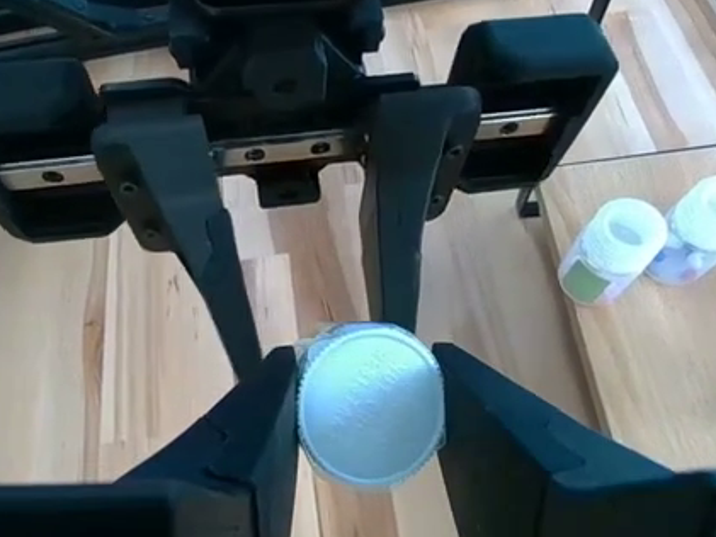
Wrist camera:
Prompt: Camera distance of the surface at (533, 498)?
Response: About 64 millimeters.

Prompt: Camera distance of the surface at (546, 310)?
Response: About 360 millimeters.

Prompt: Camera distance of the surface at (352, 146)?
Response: About 165 millimeters.

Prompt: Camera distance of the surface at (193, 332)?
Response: About 362 millimeters.

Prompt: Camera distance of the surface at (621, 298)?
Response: About 313 millimeters.

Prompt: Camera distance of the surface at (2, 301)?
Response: About 376 millimeters.

